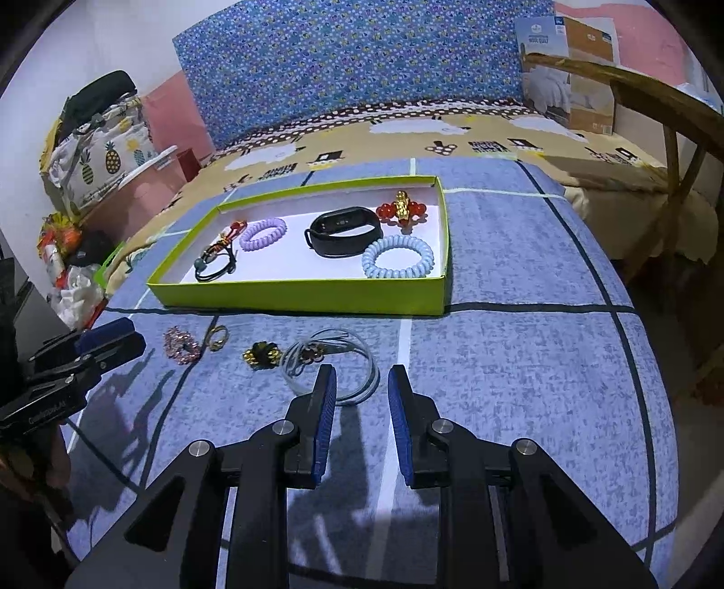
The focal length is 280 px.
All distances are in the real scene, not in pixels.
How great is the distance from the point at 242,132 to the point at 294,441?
1601mm

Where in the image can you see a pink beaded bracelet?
[180,346]

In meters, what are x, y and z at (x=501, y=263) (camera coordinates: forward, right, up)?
(0.193, 0.109, 0.032)

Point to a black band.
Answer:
(345, 231)

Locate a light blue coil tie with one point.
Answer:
(398, 263)

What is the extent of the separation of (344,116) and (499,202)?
1124 mm

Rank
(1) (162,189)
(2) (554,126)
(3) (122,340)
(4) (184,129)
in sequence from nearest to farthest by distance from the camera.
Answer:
(3) (122,340)
(2) (554,126)
(1) (162,189)
(4) (184,129)

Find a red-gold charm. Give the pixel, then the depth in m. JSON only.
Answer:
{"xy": [402, 209], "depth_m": 0.224}

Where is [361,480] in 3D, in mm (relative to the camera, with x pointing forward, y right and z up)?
(115, 1, -84)

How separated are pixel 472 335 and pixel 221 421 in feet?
0.540

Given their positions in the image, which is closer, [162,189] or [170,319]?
[170,319]

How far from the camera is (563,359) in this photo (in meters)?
0.131

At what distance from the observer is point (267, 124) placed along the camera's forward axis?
1174 millimetres

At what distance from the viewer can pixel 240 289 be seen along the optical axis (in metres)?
0.190

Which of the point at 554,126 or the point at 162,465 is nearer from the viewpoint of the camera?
the point at 162,465

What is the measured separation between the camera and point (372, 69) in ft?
3.135

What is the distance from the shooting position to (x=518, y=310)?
6.35 inches

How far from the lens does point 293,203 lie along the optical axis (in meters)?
0.299

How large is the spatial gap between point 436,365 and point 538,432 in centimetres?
7.0

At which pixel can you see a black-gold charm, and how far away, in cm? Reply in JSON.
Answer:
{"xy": [261, 356], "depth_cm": 16.8}

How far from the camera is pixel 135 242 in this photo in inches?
23.94

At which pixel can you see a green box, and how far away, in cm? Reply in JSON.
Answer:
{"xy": [298, 297], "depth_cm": 18.4}

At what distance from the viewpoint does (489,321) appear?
0.530 feet
